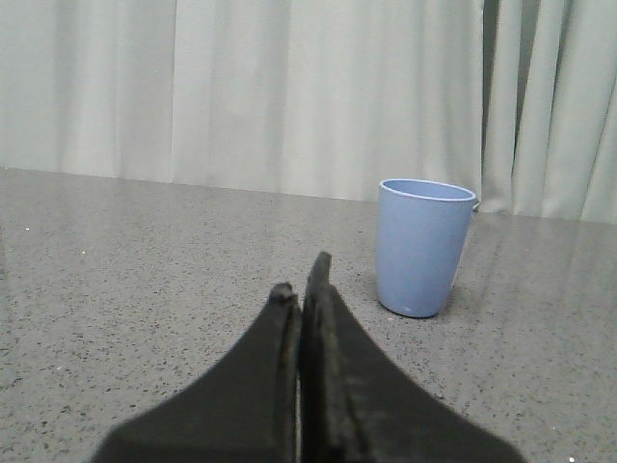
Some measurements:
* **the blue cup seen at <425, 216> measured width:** 6.6 centimeters
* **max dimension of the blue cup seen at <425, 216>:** 12.1 centimeters
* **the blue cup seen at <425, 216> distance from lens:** 36.3 centimeters
